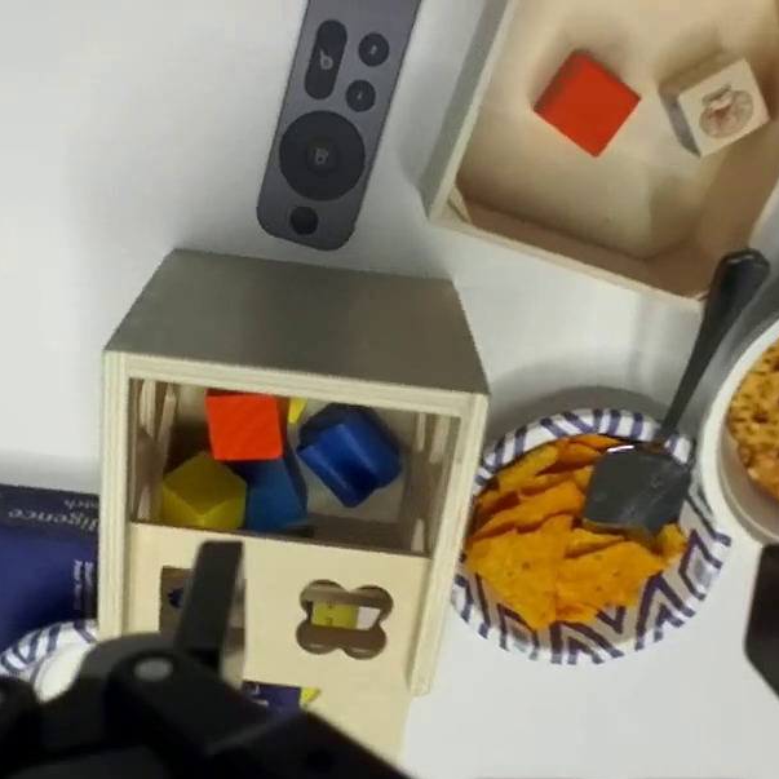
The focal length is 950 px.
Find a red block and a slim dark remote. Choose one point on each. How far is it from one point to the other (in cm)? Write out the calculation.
Red block: pixel (585, 105), depth: about 39.1 cm
Slim dark remote: pixel (350, 47), depth: about 40.8 cm
Gap in the image plane: about 10.1 cm
Depth gap = 40.8 - 39.1 = 1.7 cm
Distance = sqrt(gap in the image plane^2 + depth gap^2) = sqrt(10.1^2 + 1.7^2) = 10.2 cm
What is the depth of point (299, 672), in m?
0.392
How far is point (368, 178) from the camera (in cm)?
43.1
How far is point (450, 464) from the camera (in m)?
0.342
